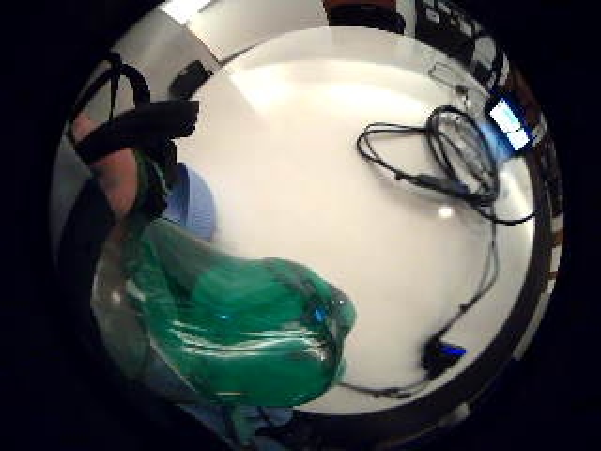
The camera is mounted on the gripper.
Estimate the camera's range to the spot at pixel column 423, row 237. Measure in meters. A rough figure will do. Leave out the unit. 0.13
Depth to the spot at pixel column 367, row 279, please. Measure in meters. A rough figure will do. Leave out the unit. 0.14
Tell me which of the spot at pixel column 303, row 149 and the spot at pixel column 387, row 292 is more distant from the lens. spot at pixel column 303, row 149
